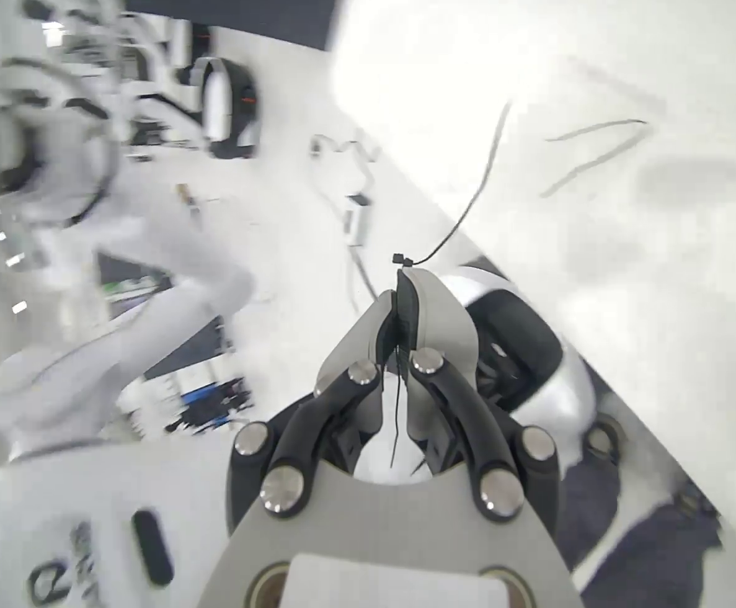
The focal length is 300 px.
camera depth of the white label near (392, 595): 1.8 inches.
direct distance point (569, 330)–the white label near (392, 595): 13.7 inches.
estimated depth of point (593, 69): 9.2 inches.
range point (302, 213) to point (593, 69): 81.3 inches.
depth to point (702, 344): 8.9 inches.
